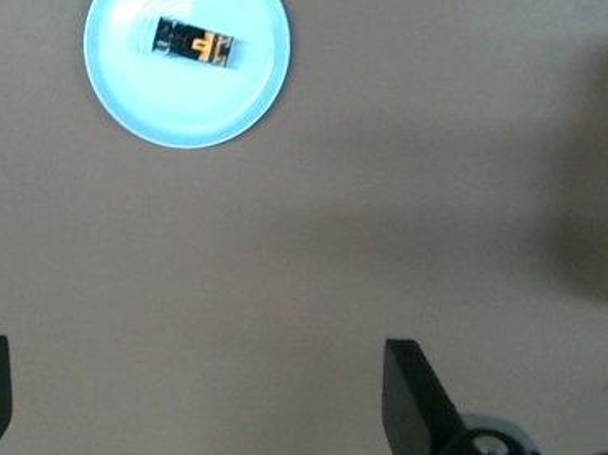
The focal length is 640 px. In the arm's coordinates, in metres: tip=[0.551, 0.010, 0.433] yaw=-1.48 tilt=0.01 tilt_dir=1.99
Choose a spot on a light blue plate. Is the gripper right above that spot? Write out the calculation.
Light blue plate: pixel (186, 103)
Spot straight below the gripper: (232, 157)
Offset right in the image ≈ -0.041 m
Offset up in the image ≈ 0.052 m
Image right, in the arm's axes = (cos(yaw), sin(yaw)) = (cos(-1.48), sin(-1.48)) = (0.091, -0.996)
Image up, in the arm's axes = (-sin(yaw), cos(yaw)) = (0.996, 0.091)
Move = offset right × image right + offset up × image up = -0.041 × (0.091, -0.996) + 0.052 × (0.996, 0.091) = (0.048, 0.046) m
Goal = tip + move = (0.551, 0.010) + (0.048, 0.046) = (0.599, 0.056) m
Distance to move = √(0.048² + 0.046²) = 0.066 m
Lined up (within 0.02 m)? 0.066 ≥ 0.02, so no
